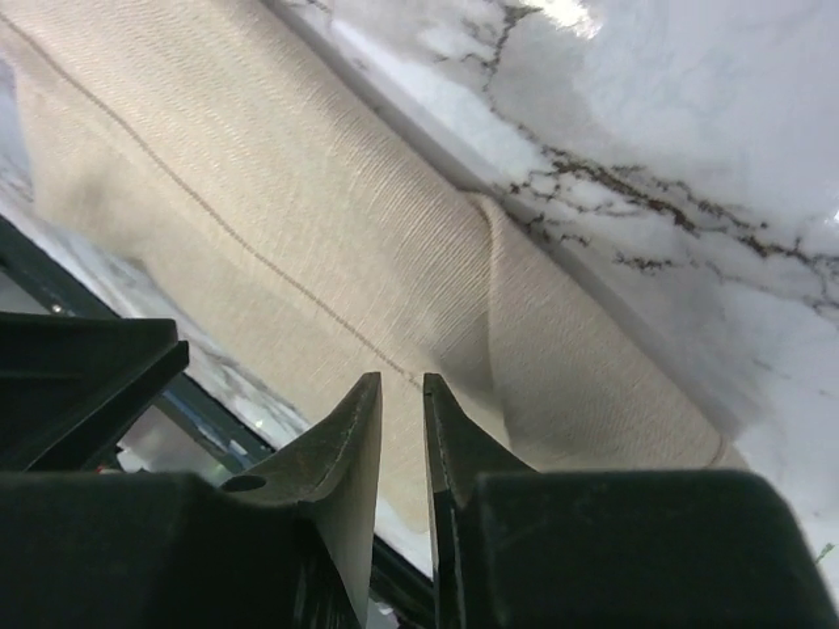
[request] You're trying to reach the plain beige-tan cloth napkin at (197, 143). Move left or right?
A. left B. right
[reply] A.
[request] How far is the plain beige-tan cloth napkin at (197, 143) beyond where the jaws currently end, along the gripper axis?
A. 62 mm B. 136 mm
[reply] A.
